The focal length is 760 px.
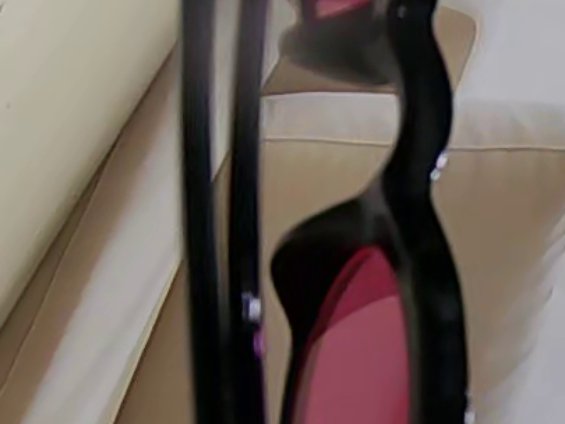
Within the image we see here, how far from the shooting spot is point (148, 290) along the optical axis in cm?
45.6

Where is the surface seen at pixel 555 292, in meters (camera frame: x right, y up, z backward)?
(0.151, -0.043, -0.405)

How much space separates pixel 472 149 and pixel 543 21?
105 mm

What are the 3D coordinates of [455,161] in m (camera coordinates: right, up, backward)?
(0.101, 0.031, -0.445)

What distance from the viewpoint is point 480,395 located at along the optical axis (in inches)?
15.66

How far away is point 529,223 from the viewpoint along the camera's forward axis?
42.1 centimetres

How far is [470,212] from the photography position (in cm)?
43.3

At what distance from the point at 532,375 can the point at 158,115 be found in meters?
0.28

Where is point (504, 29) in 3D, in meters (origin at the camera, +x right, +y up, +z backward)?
(0.140, 0.116, -0.482)

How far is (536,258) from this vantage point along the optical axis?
41.4cm

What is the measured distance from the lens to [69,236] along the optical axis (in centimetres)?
48.5

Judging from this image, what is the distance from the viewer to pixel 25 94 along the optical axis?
407 millimetres

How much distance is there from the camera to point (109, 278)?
0.46 m

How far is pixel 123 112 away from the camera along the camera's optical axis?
0.50m
